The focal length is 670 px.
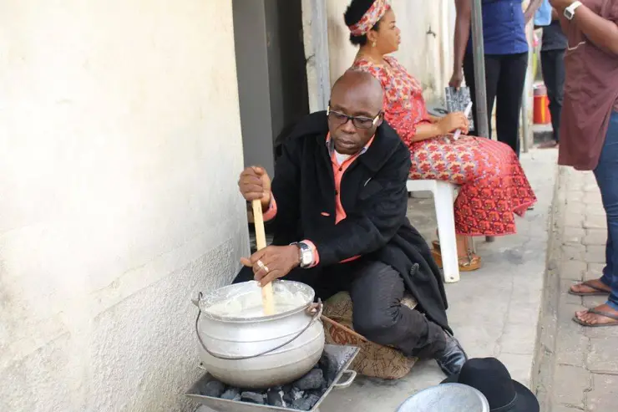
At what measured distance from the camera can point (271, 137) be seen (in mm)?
4680

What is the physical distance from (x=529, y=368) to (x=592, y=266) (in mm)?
1963

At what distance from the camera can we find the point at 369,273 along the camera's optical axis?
9.04ft

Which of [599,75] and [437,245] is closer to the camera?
[599,75]

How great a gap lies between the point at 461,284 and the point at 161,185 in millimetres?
2252

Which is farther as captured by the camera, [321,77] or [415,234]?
[321,77]

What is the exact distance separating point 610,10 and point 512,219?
1257 millimetres

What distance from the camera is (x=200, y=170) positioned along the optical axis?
265 cm

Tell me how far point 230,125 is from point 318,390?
1234mm

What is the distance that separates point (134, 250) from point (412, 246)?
1232 mm

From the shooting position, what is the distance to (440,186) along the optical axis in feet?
13.0

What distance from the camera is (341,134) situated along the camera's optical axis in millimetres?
2670

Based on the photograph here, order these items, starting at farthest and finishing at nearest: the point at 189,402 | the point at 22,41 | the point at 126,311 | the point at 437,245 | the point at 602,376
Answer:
the point at 437,245 > the point at 602,376 > the point at 189,402 > the point at 126,311 > the point at 22,41

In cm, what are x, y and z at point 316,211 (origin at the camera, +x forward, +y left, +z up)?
(284, -3, -2)

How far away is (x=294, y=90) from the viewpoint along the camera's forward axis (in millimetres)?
5223

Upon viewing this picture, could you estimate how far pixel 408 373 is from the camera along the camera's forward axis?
296cm

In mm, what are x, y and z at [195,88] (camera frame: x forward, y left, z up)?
(2598, 441, 459)

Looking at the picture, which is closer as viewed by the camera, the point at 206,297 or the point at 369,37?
the point at 206,297

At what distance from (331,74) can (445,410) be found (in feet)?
10.2

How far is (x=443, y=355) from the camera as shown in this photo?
2924 mm

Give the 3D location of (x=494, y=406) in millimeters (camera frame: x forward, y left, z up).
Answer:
(2246, -627, -676)

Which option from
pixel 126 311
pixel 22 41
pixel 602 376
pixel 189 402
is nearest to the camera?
pixel 22 41

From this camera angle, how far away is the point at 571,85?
3594mm
